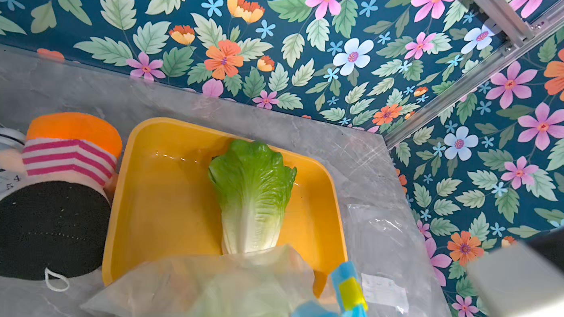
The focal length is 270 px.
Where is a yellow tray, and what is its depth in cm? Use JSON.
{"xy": [166, 213], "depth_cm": 40.3}
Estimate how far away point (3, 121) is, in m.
0.344
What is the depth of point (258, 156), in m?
0.417
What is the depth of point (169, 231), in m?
0.395
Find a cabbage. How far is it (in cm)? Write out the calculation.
Pixel: (252, 179)
Opposite edges: (218, 200), (292, 186)
Apparent size = √((292 − 218)² + (200 − 186)²) = 75 px
Real size ≈ 11.9 cm
Depth = focal length × real size / apparent size = 270 × 11.9 / 75 = 42.8 cm
